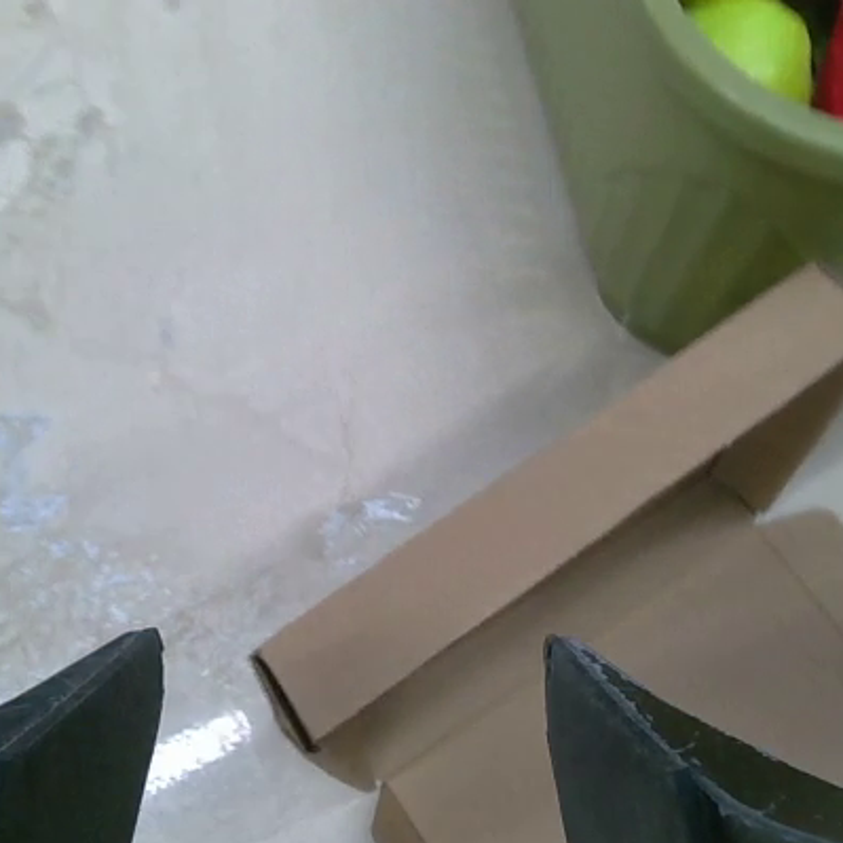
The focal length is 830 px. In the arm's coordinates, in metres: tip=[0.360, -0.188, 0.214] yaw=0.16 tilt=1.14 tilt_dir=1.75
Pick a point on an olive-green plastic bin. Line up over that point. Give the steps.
Olive-green plastic bin: pixel (713, 184)
Going straight down, the gripper lands at: (371, 684)
Error right in the image ≈ 0.104 m
Error up in the image ≈ 0.149 m
Image right, in the arm's axes = (cos(yaw), sin(yaw)) = (cos(0.16), sin(0.16)) = (0.987, 0.159)
Image up, in the arm's axes = (-sin(yaw), cos(yaw)) = (-0.159, 0.987)
Move = error right × image right + error up × image up = 0.104 × (0.987, 0.159) + 0.149 × (-0.159, 0.987) = (0.079, 0.164) m
Target = tip + move = (0.360, -0.188) + (0.079, 0.164) = (0.439, -0.024) m
Distance to move = √(0.079² + 0.164²) = 0.182 m
Lined up already (within 0.02 m)? 0.182 ≥ 0.02, so no
